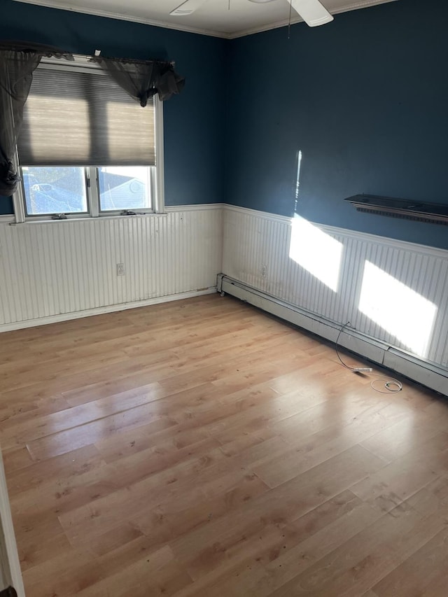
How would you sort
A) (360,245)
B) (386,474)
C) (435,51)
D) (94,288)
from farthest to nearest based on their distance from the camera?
1. (94,288)
2. (360,245)
3. (435,51)
4. (386,474)

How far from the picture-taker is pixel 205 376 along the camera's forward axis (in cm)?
323

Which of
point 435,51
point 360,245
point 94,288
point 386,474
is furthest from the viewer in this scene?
point 94,288

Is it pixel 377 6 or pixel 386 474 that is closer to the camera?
pixel 386 474

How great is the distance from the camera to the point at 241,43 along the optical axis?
4203mm

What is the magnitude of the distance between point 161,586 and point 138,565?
5.4 inches

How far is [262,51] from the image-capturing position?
158 inches

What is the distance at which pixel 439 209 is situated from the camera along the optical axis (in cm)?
280

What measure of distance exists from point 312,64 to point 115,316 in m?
2.82

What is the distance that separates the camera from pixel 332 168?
356cm

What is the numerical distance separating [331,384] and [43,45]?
3.35m

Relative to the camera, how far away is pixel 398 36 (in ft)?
9.65

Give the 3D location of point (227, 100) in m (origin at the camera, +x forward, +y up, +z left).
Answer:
(4.52, 2.04, -0.03)

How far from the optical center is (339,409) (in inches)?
113

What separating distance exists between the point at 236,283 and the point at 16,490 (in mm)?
3088

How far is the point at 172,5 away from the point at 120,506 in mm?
3486

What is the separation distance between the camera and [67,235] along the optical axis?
3.90m

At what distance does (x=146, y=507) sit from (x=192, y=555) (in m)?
0.34

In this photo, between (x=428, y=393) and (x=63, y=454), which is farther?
(x=428, y=393)

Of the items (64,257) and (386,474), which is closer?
(386,474)

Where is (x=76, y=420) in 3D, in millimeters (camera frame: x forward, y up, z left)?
(2688, -744, 900)

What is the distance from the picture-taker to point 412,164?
300 cm

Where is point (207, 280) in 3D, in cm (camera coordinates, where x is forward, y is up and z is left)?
(497, 21, 19)
